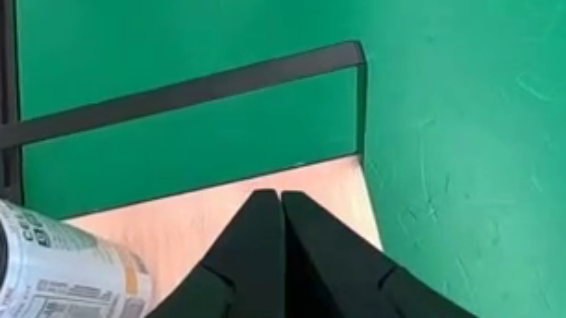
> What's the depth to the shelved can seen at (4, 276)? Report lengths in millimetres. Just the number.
194
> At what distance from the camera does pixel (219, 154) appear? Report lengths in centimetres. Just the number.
41.0
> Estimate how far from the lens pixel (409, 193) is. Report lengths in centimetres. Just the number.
39.3
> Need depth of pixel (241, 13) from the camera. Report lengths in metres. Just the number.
0.441
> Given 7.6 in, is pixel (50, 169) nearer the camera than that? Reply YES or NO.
NO
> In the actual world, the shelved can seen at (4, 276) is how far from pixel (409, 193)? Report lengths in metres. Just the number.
0.264
